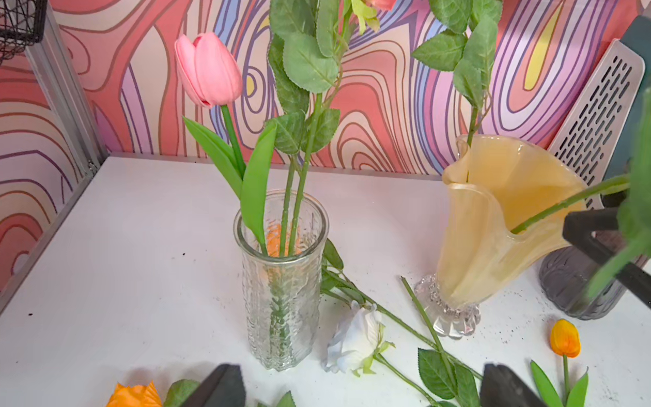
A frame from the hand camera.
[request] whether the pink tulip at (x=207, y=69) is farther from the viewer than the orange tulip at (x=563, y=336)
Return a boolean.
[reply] false
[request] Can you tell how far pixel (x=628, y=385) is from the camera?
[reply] 41.4 centimetres
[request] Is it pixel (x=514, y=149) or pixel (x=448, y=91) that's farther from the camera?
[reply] pixel (x=448, y=91)
